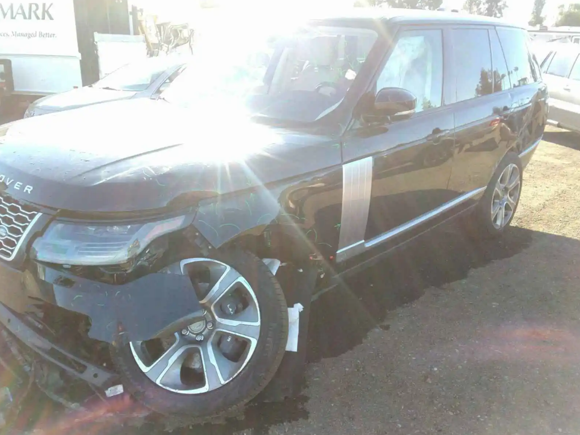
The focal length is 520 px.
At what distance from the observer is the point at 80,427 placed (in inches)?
97.0

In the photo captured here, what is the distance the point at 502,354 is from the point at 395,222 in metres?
1.05

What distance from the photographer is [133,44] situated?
11645 millimetres

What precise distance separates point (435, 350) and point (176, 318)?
181cm

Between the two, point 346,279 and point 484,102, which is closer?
point 346,279

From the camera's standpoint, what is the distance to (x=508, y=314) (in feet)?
12.3

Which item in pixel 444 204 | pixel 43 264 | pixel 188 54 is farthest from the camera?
pixel 188 54

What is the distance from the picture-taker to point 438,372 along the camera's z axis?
9.99 feet

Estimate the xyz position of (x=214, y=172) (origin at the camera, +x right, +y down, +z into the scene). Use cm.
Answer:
(-34, -20, 236)

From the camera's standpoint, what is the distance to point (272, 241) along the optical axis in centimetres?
262

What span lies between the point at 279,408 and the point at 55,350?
1132 millimetres

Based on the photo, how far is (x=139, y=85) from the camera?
7.19 meters

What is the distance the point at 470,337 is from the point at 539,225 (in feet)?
8.80

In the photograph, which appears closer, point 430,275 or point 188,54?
point 430,275

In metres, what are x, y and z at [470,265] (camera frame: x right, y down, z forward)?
(1.56, 0.42, 4.56)

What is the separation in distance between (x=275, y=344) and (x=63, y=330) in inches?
37.4

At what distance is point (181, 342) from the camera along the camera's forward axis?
95.0 inches

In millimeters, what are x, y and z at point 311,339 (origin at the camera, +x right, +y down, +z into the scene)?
(138, 769, 3295)

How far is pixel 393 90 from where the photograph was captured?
9.83 ft

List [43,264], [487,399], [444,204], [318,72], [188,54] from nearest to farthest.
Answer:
[43,264] → [487,399] → [318,72] → [444,204] → [188,54]

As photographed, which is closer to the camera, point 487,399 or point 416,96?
point 487,399

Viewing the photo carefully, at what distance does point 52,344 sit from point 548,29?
2551cm

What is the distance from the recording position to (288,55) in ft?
11.3
